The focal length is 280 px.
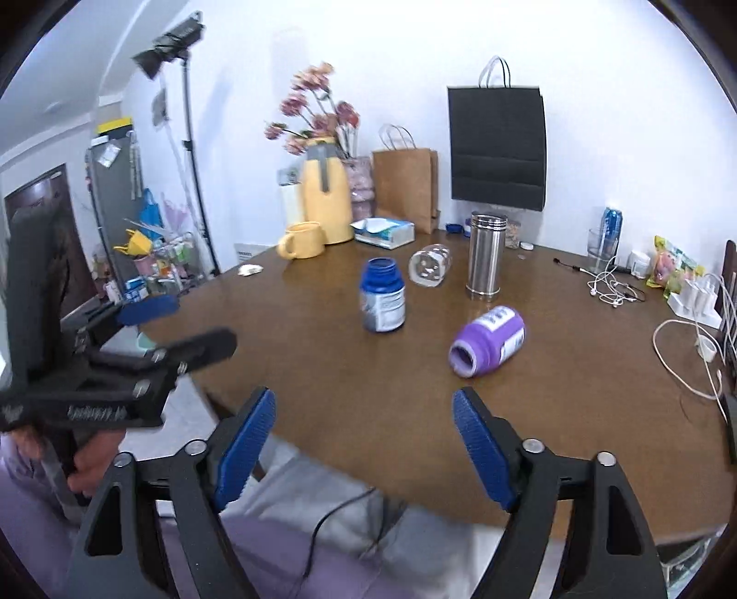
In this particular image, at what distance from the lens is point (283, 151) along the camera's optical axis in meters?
1.00

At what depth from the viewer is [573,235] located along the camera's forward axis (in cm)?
63.6

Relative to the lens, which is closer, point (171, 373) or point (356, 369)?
point (171, 373)

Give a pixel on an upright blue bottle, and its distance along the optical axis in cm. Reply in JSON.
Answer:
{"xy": [383, 297], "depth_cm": 37.4}

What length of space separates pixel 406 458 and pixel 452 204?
0.77 m

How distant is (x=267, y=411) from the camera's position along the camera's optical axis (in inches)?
4.02

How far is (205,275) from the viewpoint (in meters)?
1.88

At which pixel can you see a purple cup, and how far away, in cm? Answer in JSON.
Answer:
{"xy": [490, 340], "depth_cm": 28.8}

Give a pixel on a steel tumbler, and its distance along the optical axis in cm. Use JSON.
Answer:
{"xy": [485, 251], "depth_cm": 41.8}

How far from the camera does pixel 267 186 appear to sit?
1132mm

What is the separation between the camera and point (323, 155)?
62.6 cm

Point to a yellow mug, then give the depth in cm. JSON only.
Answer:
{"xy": [301, 239], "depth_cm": 67.5}

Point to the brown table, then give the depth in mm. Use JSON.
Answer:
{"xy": [350, 369], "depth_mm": 348}

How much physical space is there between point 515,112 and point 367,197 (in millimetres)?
531

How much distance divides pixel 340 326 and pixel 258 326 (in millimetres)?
142

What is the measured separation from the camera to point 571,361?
1.016 ft

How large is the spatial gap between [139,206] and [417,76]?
2.68 meters

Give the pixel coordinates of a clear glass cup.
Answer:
[430,265]

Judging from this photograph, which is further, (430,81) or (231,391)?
(430,81)

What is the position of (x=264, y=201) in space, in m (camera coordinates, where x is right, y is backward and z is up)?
(-0.470, -1.192, 0.517)

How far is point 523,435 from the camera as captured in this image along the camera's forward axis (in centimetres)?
23.6

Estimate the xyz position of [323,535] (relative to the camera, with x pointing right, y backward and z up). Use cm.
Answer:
(-4.8, -24.8, -25.5)

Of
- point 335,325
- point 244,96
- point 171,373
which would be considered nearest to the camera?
point 171,373
